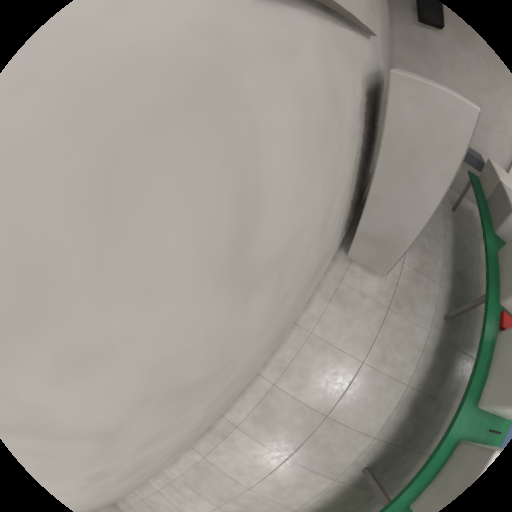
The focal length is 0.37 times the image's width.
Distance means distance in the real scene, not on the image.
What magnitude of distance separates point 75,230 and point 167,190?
0.380 ft

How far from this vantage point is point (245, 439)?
118.9 centimetres

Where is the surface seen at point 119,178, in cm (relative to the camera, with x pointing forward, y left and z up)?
(14.3, 13.6, 7.7)

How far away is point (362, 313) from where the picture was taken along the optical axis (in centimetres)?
159.3

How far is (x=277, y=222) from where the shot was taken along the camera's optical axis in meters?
0.471

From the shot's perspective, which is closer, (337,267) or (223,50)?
(223,50)

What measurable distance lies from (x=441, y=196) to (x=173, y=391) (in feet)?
5.220

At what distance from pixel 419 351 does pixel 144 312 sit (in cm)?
222.8

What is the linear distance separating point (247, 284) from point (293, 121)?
1.336 ft

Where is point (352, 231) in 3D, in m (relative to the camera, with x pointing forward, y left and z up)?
(2.063, -1.159, 0.294)

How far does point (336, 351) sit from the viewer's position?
4.863 ft

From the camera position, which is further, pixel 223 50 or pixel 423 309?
pixel 423 309

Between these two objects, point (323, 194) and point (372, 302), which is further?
point (372, 302)

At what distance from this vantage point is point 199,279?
1.060 ft

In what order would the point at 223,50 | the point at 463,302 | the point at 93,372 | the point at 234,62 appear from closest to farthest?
the point at 223,50 < the point at 234,62 < the point at 93,372 < the point at 463,302

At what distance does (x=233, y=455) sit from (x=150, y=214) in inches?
86.09

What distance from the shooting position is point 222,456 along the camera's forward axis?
43.16 inches

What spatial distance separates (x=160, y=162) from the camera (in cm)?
17.3

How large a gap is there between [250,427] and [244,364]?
41.10 inches

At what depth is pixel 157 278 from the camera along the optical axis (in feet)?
0.798

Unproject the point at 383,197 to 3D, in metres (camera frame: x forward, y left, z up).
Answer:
(1.068, -0.886, 0.407)

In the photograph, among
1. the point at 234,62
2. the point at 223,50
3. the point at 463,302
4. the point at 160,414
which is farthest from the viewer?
the point at 463,302

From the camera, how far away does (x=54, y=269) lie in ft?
0.370
